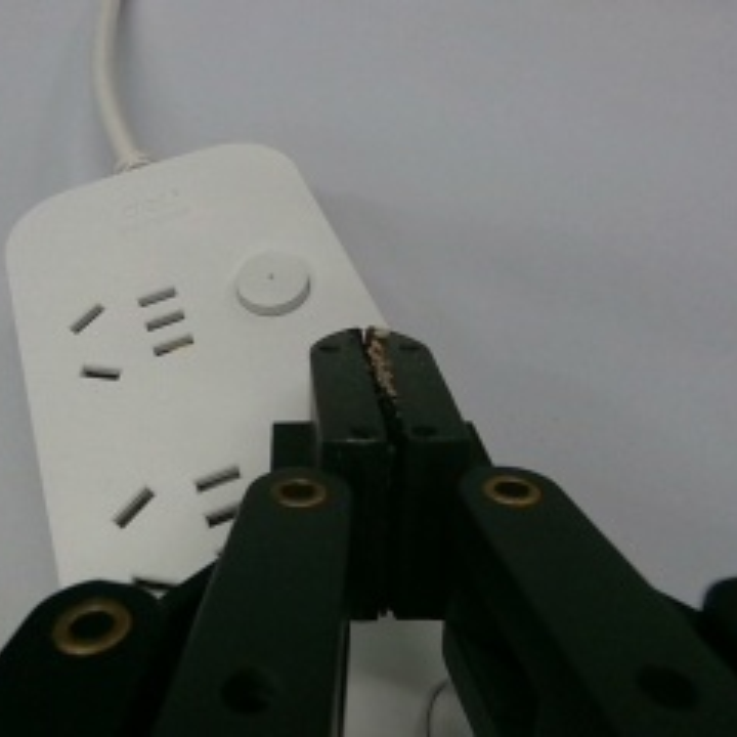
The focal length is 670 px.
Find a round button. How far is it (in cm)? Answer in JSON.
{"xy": [274, 271], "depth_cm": 13.3}
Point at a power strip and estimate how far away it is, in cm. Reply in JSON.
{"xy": [182, 271], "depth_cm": 13.7}
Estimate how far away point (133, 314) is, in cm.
13.1
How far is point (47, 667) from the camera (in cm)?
5.4
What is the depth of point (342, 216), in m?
0.188
